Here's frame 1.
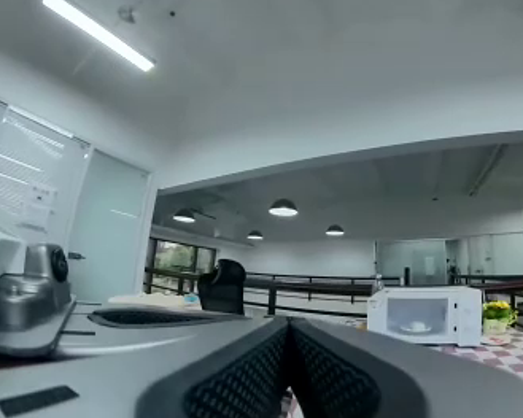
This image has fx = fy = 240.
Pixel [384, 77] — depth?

roughly 6.5 feet

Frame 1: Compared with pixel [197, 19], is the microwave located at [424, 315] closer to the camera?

yes

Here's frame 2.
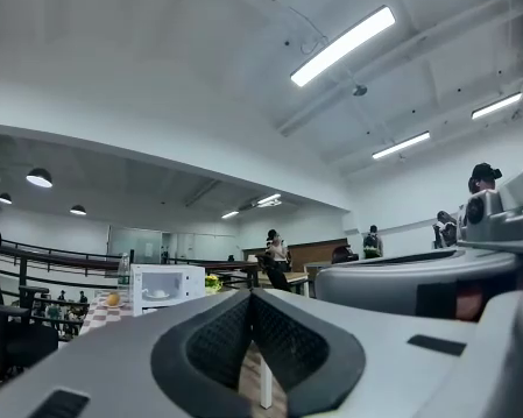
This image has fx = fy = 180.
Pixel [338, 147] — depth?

roughly 13.2 feet

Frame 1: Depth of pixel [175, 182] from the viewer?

roughly 11.0 feet

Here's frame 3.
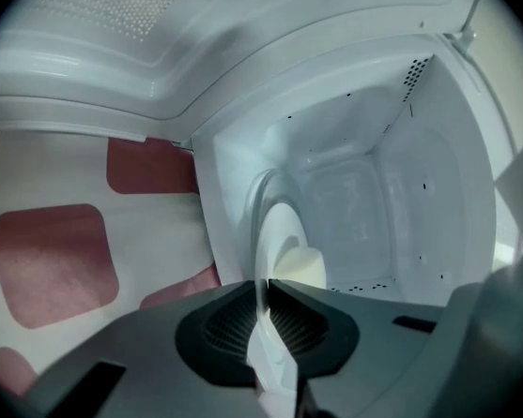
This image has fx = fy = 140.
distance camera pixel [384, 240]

roughly 0.8 feet

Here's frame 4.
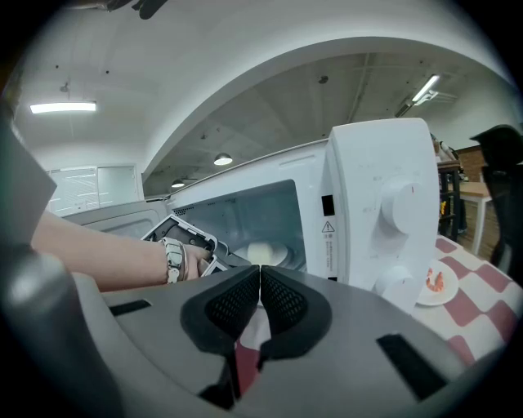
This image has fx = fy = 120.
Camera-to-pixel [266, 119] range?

roughly 11.8 feet

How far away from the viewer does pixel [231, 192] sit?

roughly 0.6 feet

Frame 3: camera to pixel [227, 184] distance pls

roughly 0.4 feet

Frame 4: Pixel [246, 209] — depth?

roughly 1.5 feet

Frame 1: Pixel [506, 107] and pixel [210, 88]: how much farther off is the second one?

roughly 7.4 feet

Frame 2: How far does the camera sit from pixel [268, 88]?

roughly 8.5 feet

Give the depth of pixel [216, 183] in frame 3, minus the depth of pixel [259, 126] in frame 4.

-12.5 feet

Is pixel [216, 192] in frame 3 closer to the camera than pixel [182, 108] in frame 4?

yes

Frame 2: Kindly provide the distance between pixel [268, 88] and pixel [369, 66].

roughly 5.4 feet

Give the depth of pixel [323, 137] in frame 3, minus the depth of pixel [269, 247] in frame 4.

-0.3 feet

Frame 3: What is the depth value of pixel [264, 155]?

roughly 0.6 feet

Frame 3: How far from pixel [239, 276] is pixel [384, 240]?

roughly 1.0 feet

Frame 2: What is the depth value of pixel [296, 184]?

roughly 10.7 feet

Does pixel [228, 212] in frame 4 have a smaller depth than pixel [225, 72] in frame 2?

yes

